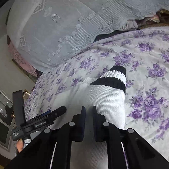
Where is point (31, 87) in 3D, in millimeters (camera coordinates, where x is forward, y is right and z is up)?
(1439, -1125, -55)

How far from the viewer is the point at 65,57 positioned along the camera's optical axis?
2.164ft

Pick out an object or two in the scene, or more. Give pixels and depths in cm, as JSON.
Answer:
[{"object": "black-and-white striped cuff", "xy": [113, 79], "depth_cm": 15.4}, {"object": "sleeve", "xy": [107, 99], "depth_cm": 12.5}]

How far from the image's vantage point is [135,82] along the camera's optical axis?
152 millimetres

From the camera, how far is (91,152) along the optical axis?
0.257 ft

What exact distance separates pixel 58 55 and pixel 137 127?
2.374 ft

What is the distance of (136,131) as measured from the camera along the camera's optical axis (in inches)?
3.63

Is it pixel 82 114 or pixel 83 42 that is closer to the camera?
pixel 82 114

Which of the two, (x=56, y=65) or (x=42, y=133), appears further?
(x=56, y=65)

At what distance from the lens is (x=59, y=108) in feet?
0.61

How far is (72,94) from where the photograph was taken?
0.646ft

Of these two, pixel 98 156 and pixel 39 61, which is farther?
pixel 39 61

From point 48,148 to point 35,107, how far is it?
532 millimetres

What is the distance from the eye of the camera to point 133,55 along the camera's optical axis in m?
0.20

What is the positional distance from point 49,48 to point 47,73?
1.047 ft

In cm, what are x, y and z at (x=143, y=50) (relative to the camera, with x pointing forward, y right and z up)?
(17.5, 17.4, 10.4)

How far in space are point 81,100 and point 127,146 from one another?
11.6 cm

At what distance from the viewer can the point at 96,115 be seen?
0.10m
